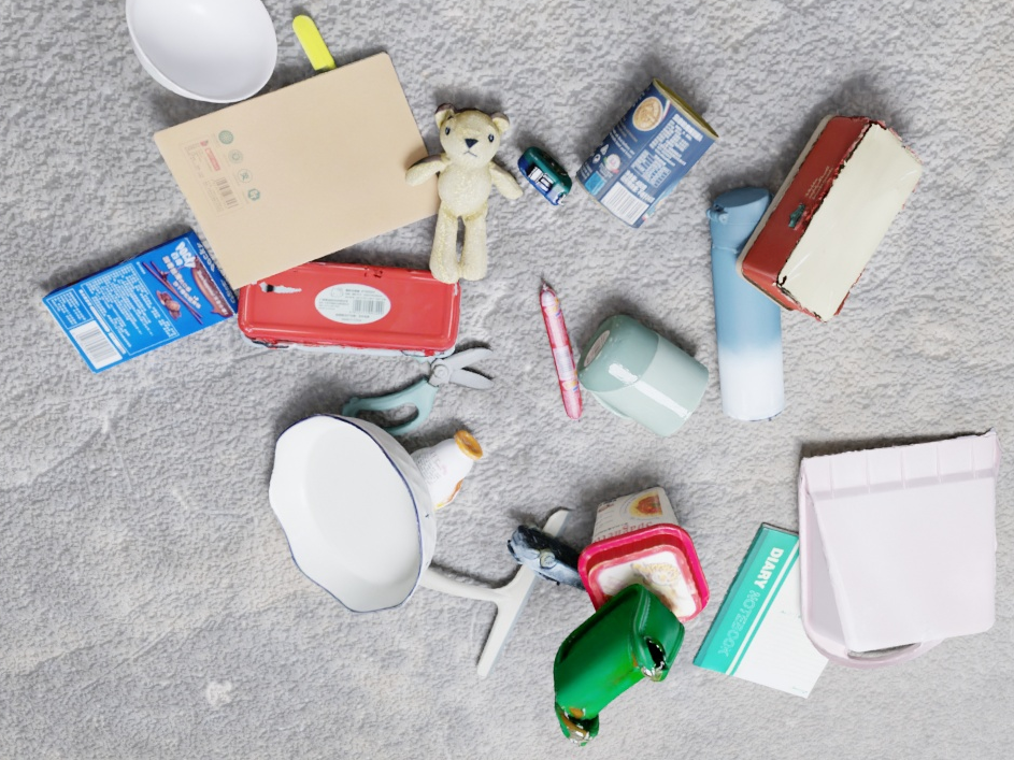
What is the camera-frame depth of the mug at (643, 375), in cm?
96.0
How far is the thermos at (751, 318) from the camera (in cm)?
93.4
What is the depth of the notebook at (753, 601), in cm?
112.7
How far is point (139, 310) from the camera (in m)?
0.914
